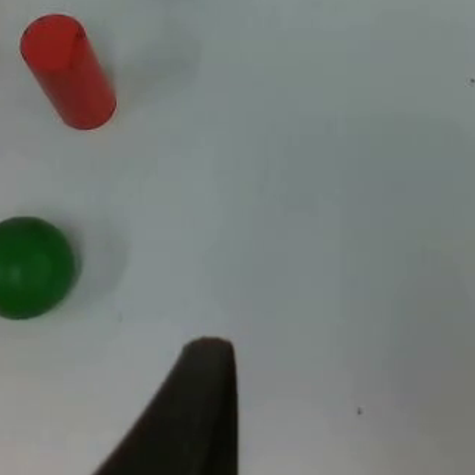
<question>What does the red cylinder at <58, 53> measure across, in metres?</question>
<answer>0.027</answer>
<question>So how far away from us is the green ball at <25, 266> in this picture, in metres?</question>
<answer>0.381</answer>
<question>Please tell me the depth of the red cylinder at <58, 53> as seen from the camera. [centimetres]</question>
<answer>39.4</answer>
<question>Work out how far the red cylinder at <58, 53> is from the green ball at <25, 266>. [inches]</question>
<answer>3.7</answer>
